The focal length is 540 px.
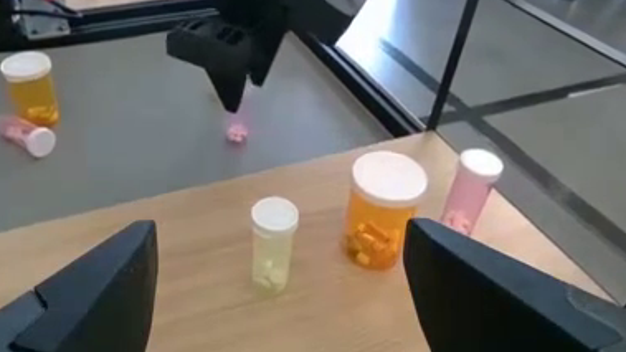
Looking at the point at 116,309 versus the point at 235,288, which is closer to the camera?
the point at 116,309

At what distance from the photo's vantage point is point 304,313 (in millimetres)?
327

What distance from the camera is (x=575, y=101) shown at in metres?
2.366

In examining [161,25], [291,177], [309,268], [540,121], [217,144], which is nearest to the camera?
[309,268]

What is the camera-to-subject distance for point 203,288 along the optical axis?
33.1 centimetres

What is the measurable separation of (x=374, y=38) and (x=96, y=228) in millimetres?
2483

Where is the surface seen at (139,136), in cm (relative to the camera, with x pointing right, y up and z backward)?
(-17.1, 3.9, -51.6)

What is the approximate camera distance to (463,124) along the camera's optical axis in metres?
2.162

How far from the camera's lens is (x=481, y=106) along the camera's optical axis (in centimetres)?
227.2

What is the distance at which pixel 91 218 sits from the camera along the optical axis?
1.193ft

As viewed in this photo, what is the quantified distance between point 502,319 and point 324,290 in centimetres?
26.5

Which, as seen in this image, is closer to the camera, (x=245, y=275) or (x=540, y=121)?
(x=245, y=275)

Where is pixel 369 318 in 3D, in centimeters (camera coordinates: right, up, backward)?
(3.2, -8.4, -33.0)

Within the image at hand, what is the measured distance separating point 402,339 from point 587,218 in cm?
166.9

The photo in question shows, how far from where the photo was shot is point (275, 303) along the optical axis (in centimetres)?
32.9

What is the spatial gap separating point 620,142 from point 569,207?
0.497 meters

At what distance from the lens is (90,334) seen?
66 millimetres

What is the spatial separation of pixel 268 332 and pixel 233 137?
0.832 ft

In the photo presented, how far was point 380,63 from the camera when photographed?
2.501m

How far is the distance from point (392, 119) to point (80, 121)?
315 mm

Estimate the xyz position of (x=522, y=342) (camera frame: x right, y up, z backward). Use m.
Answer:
(0.028, -0.023, -0.078)

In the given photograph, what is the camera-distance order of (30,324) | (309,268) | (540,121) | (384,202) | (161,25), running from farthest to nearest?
(540,121), (161,25), (309,268), (384,202), (30,324)

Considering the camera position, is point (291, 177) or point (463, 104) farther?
point (463, 104)
